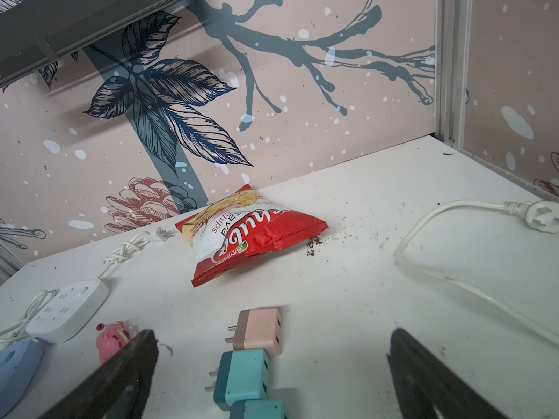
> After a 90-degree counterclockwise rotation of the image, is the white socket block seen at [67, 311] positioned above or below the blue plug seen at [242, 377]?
below
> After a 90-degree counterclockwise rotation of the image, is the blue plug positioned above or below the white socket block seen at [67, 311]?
above
